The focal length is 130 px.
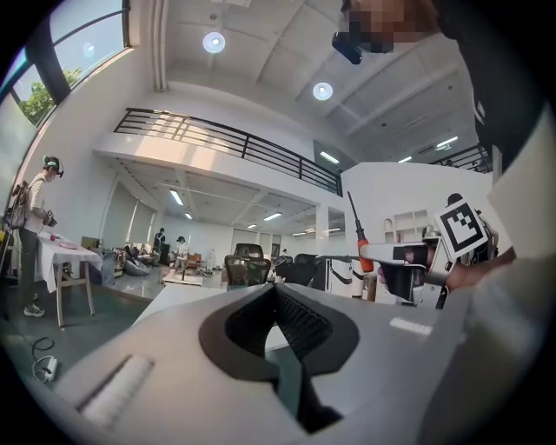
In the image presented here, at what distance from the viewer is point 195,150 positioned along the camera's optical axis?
2.028m

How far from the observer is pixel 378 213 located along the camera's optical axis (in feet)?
9.137

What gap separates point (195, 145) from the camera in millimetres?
2021

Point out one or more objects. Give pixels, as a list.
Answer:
- screwdriver (358, 232)

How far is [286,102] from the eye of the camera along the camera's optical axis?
11.456ft

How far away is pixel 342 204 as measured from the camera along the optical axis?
3797 millimetres

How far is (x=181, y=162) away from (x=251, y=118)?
237.3cm

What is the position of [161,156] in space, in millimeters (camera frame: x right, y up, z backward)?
(-2034, 1133, -1728)

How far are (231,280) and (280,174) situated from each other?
2.311 meters

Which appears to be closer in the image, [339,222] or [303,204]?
[303,204]

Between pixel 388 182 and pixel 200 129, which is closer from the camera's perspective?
pixel 200 129

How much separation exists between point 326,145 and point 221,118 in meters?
3.691

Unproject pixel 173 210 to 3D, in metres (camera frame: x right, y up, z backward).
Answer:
(-4.428, 0.444, -4.772)

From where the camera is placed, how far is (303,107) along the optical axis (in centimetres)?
367.8

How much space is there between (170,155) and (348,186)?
4.622m

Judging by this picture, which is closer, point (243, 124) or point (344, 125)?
point (243, 124)

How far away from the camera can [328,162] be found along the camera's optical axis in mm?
5275

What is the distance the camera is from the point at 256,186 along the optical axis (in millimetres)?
2696
